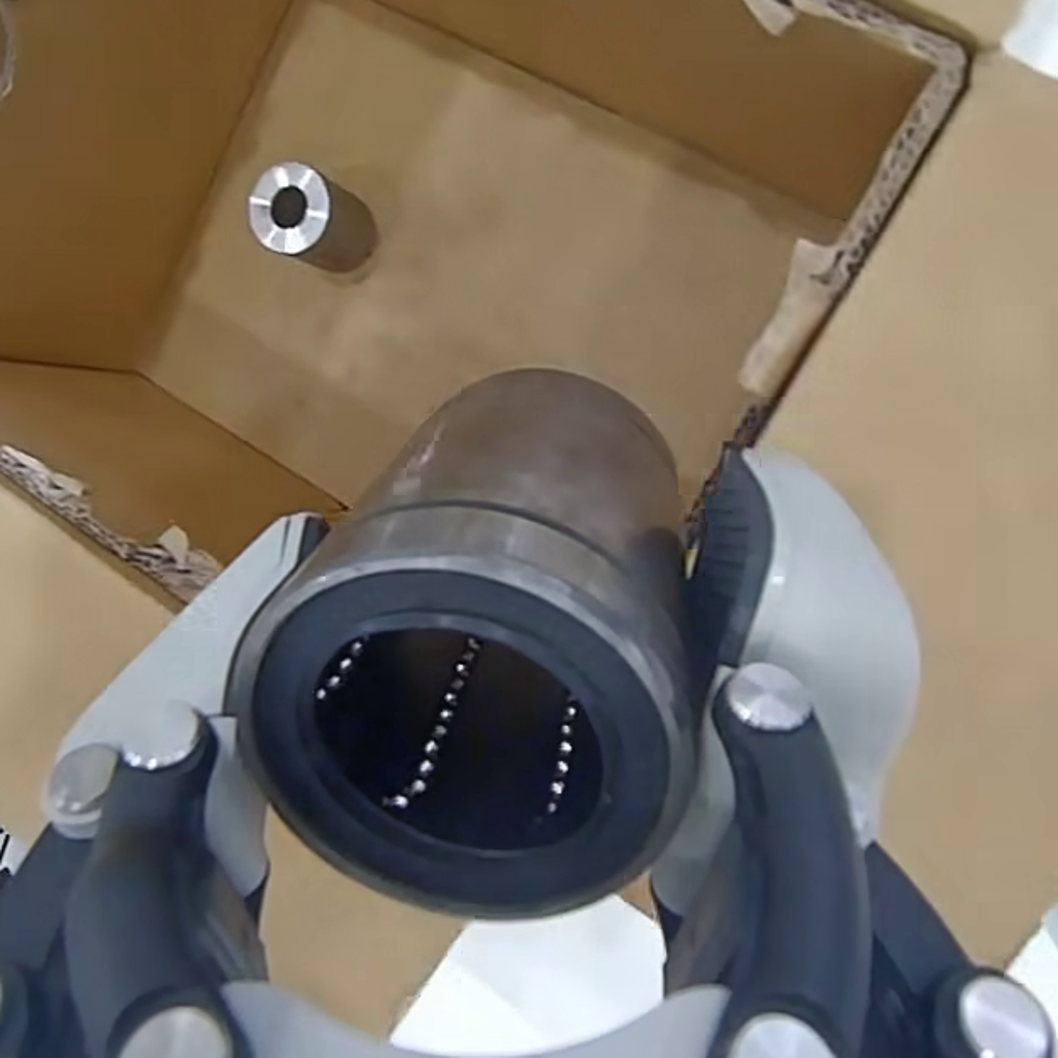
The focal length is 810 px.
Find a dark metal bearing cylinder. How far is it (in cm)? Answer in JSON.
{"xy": [463, 696], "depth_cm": 10.8}
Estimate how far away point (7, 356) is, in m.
0.351
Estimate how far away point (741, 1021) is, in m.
0.060
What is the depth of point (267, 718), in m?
0.094
